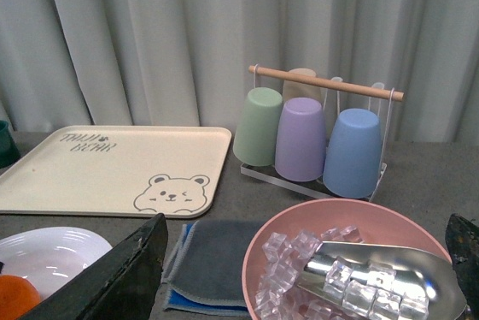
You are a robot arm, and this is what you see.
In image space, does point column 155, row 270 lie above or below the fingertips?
Point column 155, row 270 appears below the fingertips in the picture.
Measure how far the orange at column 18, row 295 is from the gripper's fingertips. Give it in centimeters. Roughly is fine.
Around 39 cm, I'd say.
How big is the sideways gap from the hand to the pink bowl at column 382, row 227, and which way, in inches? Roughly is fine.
5 in to the right.
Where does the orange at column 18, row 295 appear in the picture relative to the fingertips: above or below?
The orange at column 18, row 295 appears below the fingertips in the picture.
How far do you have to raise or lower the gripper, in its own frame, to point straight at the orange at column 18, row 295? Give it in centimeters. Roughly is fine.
Move 24 cm down.
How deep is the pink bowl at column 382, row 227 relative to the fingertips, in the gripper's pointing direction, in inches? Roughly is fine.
It's 8 in.
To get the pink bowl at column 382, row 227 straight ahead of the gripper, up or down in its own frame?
Go down.
